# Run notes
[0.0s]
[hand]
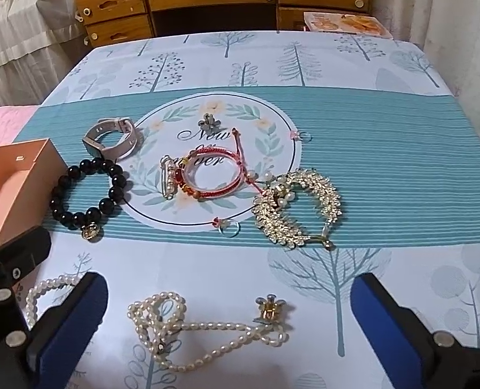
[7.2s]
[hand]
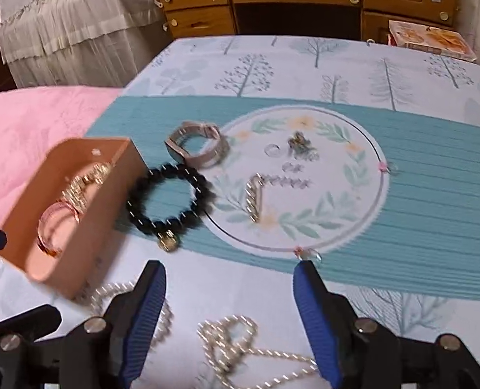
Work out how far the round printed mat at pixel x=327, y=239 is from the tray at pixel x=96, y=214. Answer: 21.6 centimetres.
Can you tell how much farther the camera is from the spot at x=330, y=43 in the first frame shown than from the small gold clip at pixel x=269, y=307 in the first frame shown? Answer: 25.2 centimetres.
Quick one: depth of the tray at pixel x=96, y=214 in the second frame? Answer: 26.9 centimetres.
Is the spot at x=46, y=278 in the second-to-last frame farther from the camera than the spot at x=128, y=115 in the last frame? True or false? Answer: False.
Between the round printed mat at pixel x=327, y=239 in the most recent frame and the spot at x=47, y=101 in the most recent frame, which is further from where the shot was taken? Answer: The spot at x=47, y=101 in the most recent frame.
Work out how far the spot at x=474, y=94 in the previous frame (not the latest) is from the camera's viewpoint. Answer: 34.0 centimetres.
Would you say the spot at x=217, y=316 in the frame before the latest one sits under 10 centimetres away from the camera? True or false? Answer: False.
